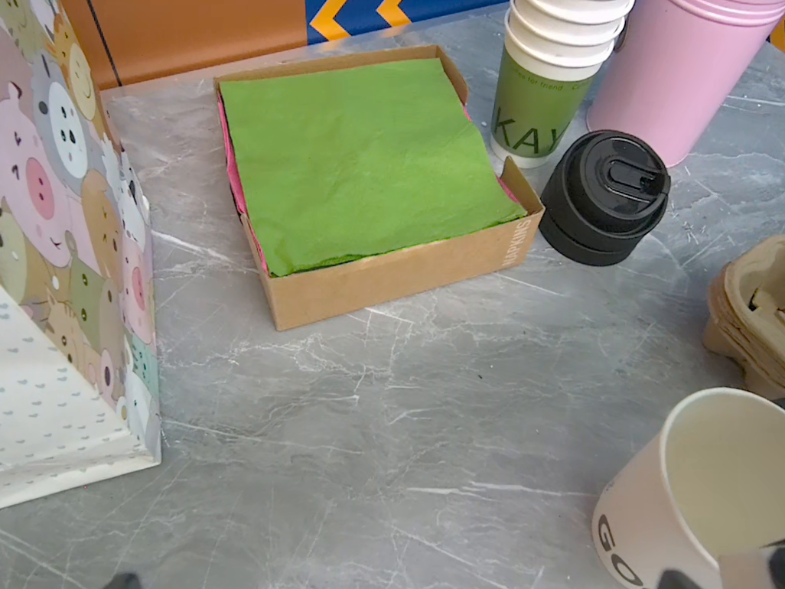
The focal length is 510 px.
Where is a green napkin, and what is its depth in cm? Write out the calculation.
Location: (360, 149)
Edges: (241, 181), (477, 129)
Size in pixels = sqrt((477 - 241)**2 + (181 - 129)**2) = 242 px
Actual size ~ 19.5 cm
Distance = focal length * actual size / size in pixels = 510 * 19.5 / 242 = 41.1 cm
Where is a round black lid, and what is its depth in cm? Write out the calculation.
Location: (615, 174)
Edges: (595, 132), (638, 227)
Size in pixels = sqrt((638 - 595)**2 + (227 - 132)**2) = 104 px
Actual size ~ 7.8 cm
Distance = focal length * actual size / size in pixels = 510 * 7.8 / 104 = 38.2 cm
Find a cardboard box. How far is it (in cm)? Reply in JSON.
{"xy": [314, 295], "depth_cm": 34.9}
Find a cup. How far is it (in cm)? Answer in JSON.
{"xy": [779, 483], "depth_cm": 26.1}
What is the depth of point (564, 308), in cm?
40.6
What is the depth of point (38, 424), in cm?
23.3
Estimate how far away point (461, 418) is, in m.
0.349
